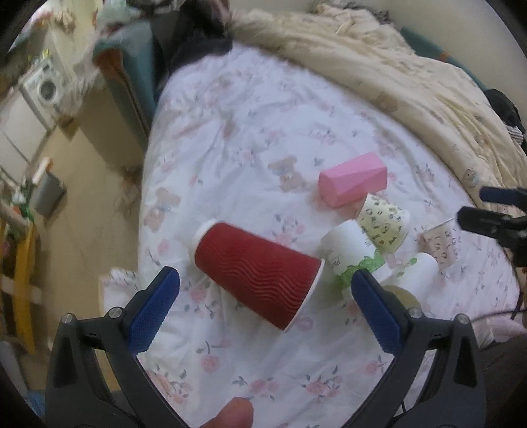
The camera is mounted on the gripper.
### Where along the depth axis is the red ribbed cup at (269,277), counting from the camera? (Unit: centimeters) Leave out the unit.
17.0

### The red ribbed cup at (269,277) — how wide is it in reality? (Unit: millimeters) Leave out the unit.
67

